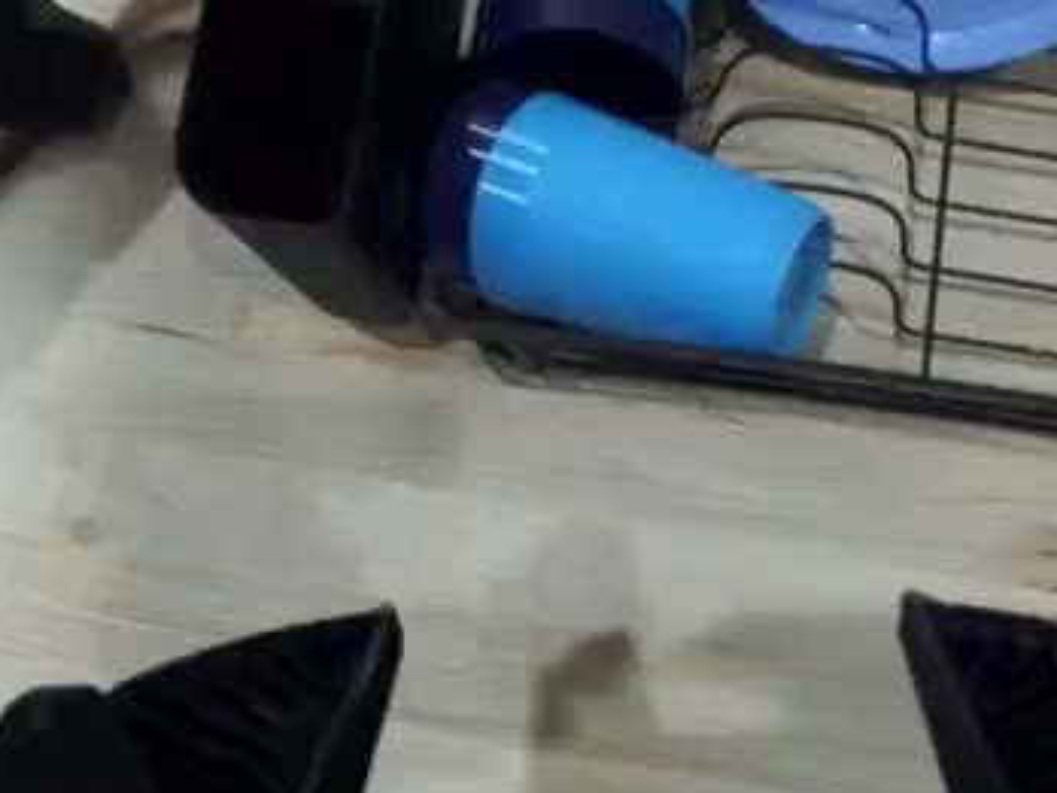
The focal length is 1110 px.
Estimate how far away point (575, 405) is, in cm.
44.2
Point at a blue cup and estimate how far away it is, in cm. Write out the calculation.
Pixel: (612, 238)
Endpoints: (604, 332), (650, 134)
Span in the image = √((650 − 604)² + (332 − 134)²) = 203 px
Actual span ≈ 6.4 cm
Distance = focal length × actual span / span in the image = 1110 × 6.4 / 203 = 35.0 cm
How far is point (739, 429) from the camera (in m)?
0.440
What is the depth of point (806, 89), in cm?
45.8
